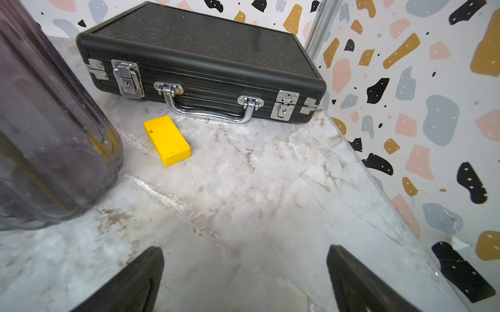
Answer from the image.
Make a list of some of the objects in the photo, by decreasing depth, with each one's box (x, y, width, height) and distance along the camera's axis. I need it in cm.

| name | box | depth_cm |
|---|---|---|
| black briefcase | [76, 2, 250, 121] | 20.3 |
| yellow rectangular block | [143, 116, 48, 50] | 18.7 |

